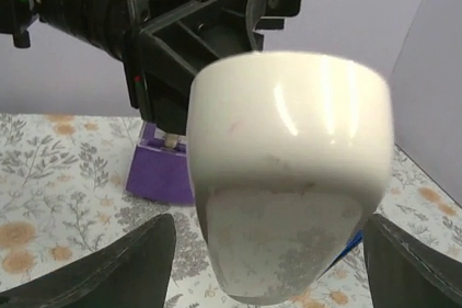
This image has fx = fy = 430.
Teleop check — nudging the hand 20cm forward, would it still be short of the purple block at <158, 178>? Answer yes or no.
=> yes
The purple block at <158, 178>: left or right of the hand?
=> left
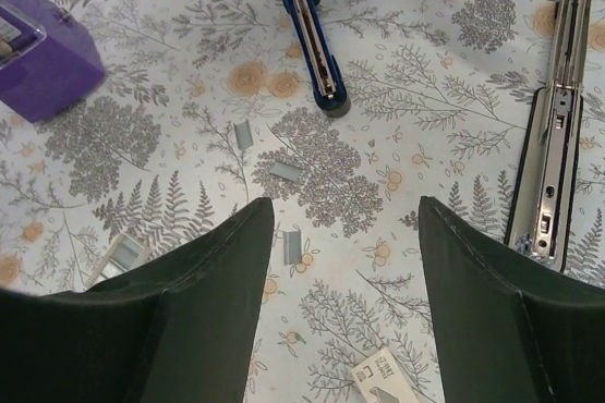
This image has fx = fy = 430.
Teleop check — nudging the hand 10cm forward, would it still be short of the purple block at <51, 66>? Answer yes or no.
=> yes
The purple block at <51, 66>: left or right of the hand?
=> left
